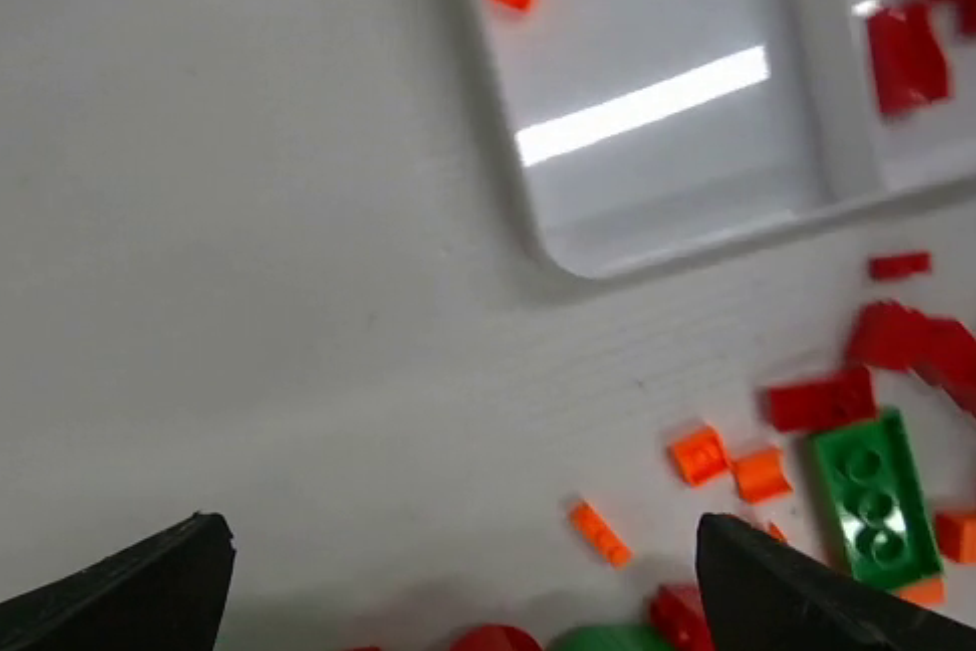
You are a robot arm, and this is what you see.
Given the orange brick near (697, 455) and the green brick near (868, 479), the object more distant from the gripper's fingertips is the green brick.
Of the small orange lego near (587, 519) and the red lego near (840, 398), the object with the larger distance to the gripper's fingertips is the red lego.
